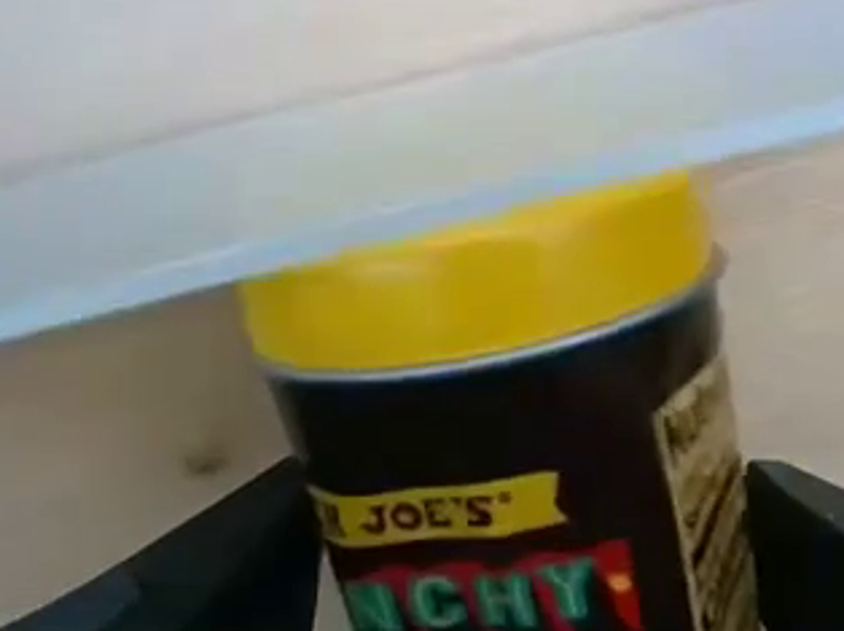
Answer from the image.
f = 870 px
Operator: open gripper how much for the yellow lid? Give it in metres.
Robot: About 0.011 m, judging by the image.
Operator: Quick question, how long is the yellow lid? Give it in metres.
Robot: About 0.046 m.
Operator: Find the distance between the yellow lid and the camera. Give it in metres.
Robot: It's about 0.074 m away.
